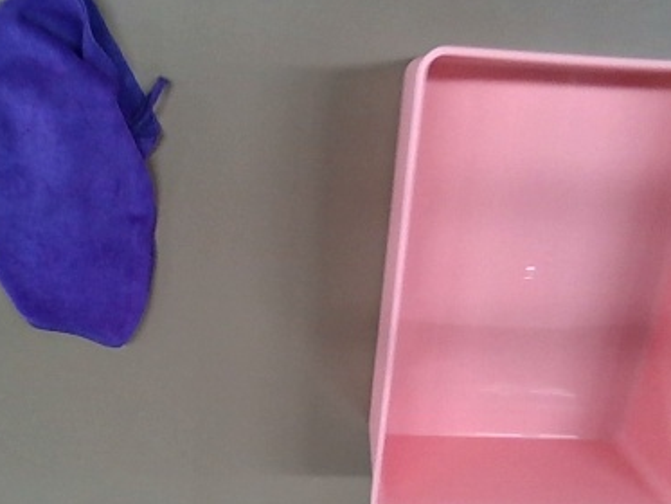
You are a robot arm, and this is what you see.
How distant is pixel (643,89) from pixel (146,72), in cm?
As the crow flies, pixel (146,72) to pixel (643,89) is 34.8 cm.
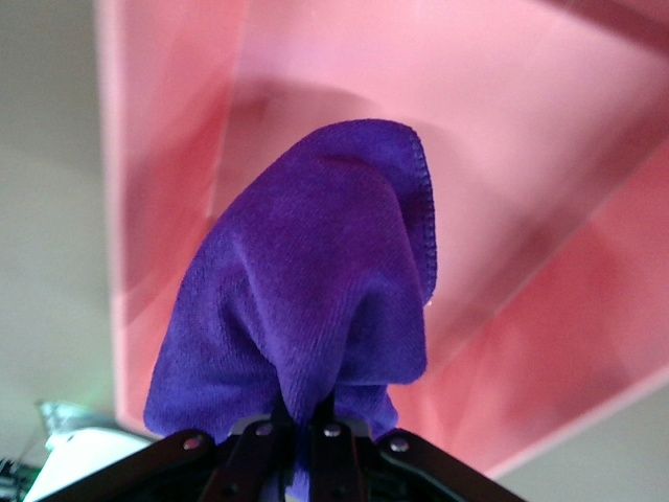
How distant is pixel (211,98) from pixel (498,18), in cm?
As the crow flies, pixel (498,18) to pixel (211,98) is 13.7 cm.
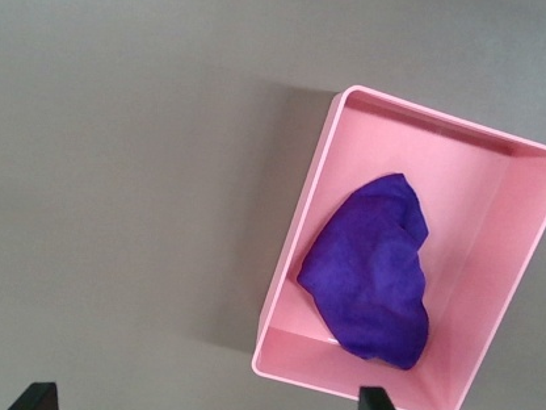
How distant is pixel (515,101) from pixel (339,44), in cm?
As the crow flies, pixel (339,44) to pixel (515,101) is 21.3 cm.
